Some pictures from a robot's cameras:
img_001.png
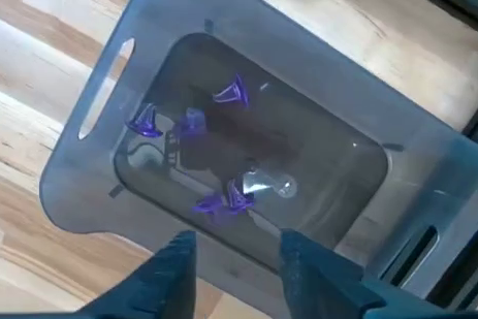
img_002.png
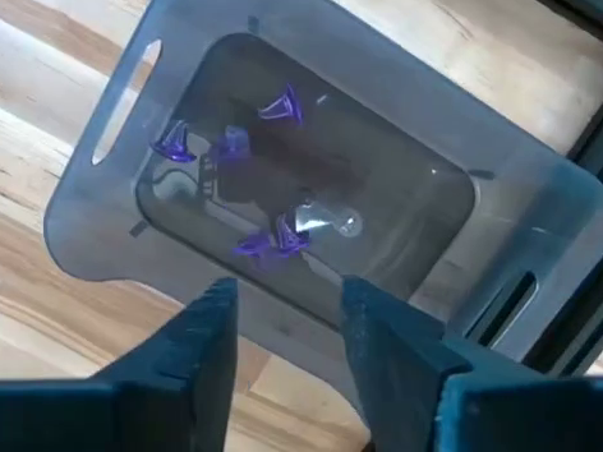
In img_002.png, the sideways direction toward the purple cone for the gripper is left.
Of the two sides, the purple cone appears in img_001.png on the left.
